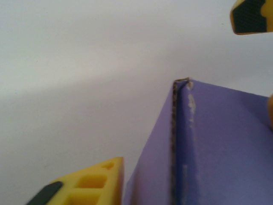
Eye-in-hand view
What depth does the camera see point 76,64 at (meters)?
It's 0.192 meters away.

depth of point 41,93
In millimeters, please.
Close to 159 millimeters.

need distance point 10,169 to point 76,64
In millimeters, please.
It comes to 121 millimeters.

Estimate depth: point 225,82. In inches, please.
It's 8.6 inches away.

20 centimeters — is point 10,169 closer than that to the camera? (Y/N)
Y

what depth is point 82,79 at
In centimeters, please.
Around 17.9 centimeters.

